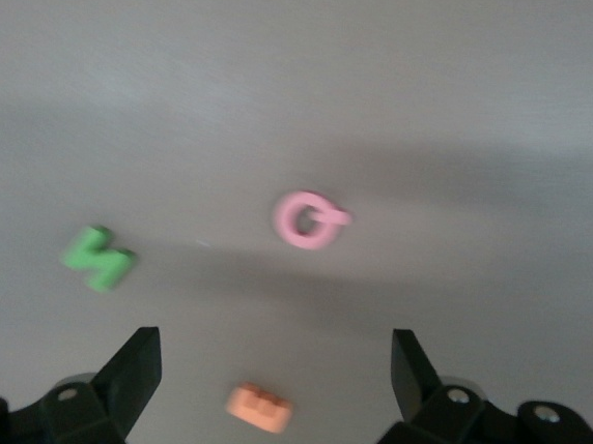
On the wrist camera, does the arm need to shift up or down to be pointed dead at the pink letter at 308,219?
up
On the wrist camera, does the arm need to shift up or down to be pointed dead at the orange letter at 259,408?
down
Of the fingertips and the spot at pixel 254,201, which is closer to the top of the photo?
the spot at pixel 254,201
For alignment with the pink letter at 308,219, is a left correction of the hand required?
no
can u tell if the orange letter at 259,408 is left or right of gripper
left
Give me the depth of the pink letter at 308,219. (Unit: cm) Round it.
23cm
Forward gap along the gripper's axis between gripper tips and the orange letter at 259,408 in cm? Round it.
8cm
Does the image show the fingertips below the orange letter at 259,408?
no
